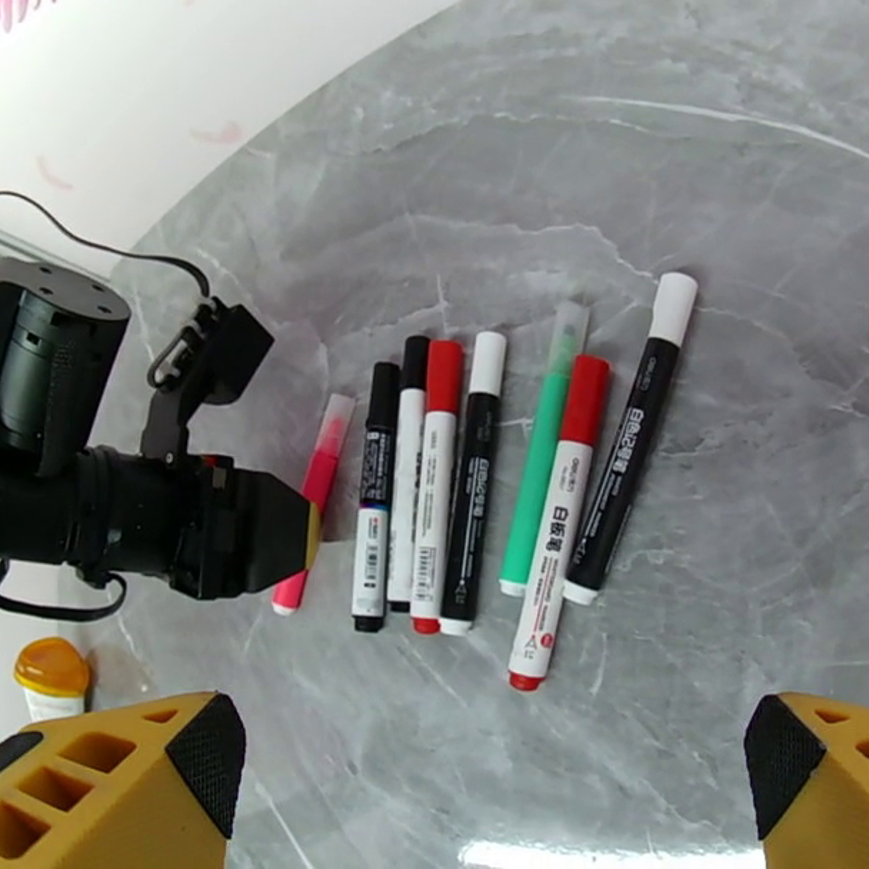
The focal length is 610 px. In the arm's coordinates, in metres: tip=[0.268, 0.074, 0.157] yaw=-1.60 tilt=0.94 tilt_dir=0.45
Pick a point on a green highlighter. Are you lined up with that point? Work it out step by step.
Green highlighter: at (569, 339)
Where the gripper would land, going straight down: (709, 669)
Offset right in the picture ≈ -0.049 m
Offset up in the picture ≈ 0.147 m
Picture right, in the arm's axes = (cos(yaw), sin(yaw)) = (cos(-1.60), sin(-1.60)) = (-0.029, -1.000)
Picture up, in the arm's axes = (-sin(yaw), cos(yaw)) = (1.000, -0.029)
Move = offset right × picture right + offset up × picture up = -0.049 × (-0.029, -1.000) + 0.147 × (1.000, -0.029) = (0.148, 0.045) m
Target = tip + move = (0.268, 0.074) + (0.148, 0.045) = (0.416, 0.119) m
Distance to move = √(0.148² + 0.045²) = 0.155 m
Lined up (within 0.02 m)? 0.155 ≥ 0.02, so no
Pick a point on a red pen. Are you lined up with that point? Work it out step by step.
Red pen: at (335, 423)
Where the gripper would land, going straight down: (709, 669)
Offset right in the picture ≈ -0.208 m
Offset up in the picture ≈ 0.140 m
Picture right, in the arm's axes = (cos(yaw), sin(yaw)) = (cos(-1.60), sin(-1.60)) = (-0.029, -1.000)
Picture up, in the arm's axes = (-sin(yaw), cos(yaw)) = (1.000, -0.029)
Move = offset right × picture right + offset up × picture up = -0.208 × (-0.029, -1.000) + 0.140 × (1.000, -0.029) = (0.146, 0.204) m
Target = tip + move = (0.268, 0.074) + (0.146, 0.204) = (0.414, 0.278) m
Distance to move = √(0.146² + 0.204²) = 0.251 m
Lined up (within 0.02 m)? 0.251 ≥ 0.02, so no
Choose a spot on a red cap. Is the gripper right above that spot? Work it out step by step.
Red cap: at (589, 369)
Where the gripper would land, going straight down: (709, 669)
Offset right in the picture ≈ -0.039 m
Offset up in the picture ≈ 0.127 m
Picture right, in the arm's axes = (cos(yaw), sin(yaw)) = (cos(-1.60), sin(-1.60)) = (-0.029, -1.000)
Picture up, in the arm's axes = (-sin(yaw), cos(yaw)) = (1.000, -0.029)
Move = offset right × picture right + offset up × picture up = -0.039 × (-0.029, -1.000) + 0.127 × (1.000, -0.029) = (0.128, 0.035) m
Target = tip + move = (0.268, 0.074) + (0.128, 0.035) = (0.396, 0.109) m
Distance to move = √(0.128² + 0.035²) = 0.133 m
Lined up (within 0.02 m)? 0.133 ≥ 0.02, so no
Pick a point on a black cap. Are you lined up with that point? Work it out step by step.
Black cap: at (413, 372)
Where the gripper would land, going straight down: (709, 669)
Offset right in the picture ≈ -0.137 m
Offset up in the picture ≈ 0.151 m
Picture right, in the arm's axes = (cos(yaw), sin(yaw)) = (cos(-1.60), sin(-1.60)) = (-0.029, -1.000)
Picture up, in the arm's axes = (-sin(yaw), cos(yaw)) = (1.000, -0.029)
Move = offset right × picture right + offset up × picture up = -0.137 × (-0.029, -1.000) + 0.151 × (1.000, -0.029) = (0.155, 0.133) m
Target = tip + move = (0.268, 0.074) + (0.155, 0.133) = (0.423, 0.207) m
Distance to move = √(0.155² + 0.133²) = 0.204 m
Lined up (within 0.02 m)? 0.204 ≥ 0.02, so no
